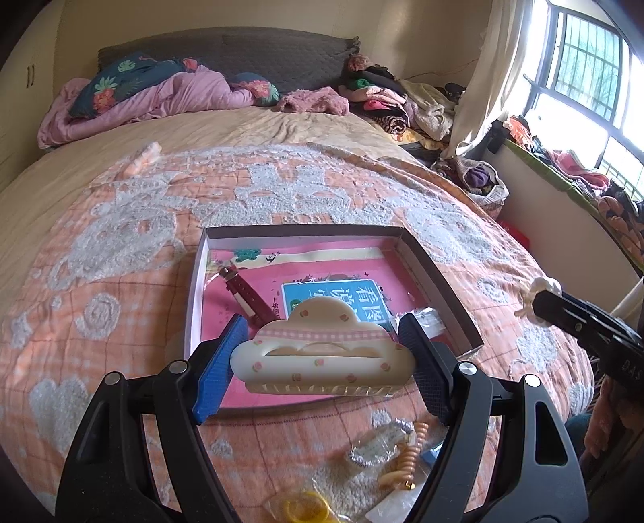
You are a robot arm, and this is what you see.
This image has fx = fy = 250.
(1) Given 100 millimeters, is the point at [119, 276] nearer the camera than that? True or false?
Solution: false
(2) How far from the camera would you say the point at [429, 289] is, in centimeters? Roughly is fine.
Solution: 32 centimeters
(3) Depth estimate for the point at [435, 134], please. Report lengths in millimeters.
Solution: 1435 millimeters
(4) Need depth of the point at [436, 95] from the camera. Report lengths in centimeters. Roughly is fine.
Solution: 145 centimeters
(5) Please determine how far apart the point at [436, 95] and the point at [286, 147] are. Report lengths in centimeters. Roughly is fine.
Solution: 154 centimeters
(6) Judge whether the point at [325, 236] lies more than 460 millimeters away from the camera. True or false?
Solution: false
